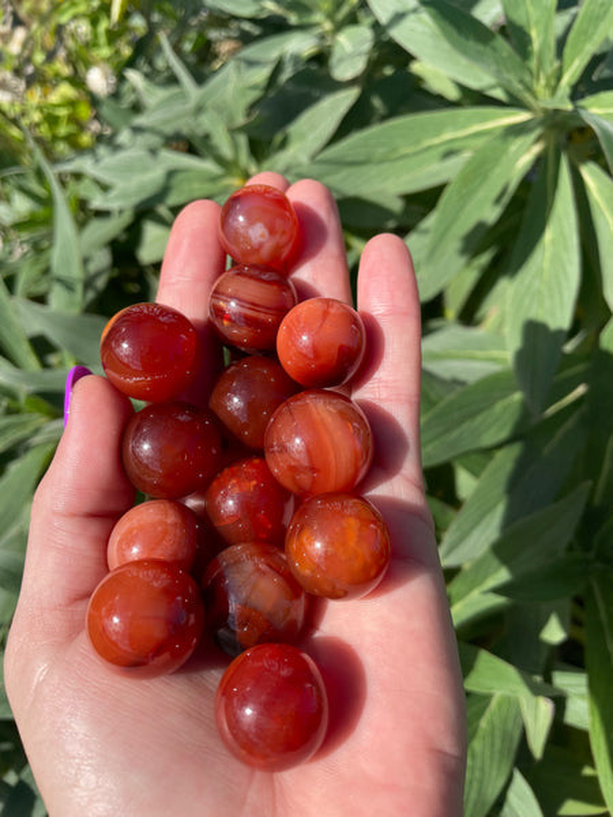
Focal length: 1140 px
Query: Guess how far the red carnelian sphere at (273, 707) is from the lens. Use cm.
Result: 20.5 centimetres from the camera.
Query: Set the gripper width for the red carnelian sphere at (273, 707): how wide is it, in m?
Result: Around 0.023 metres across.
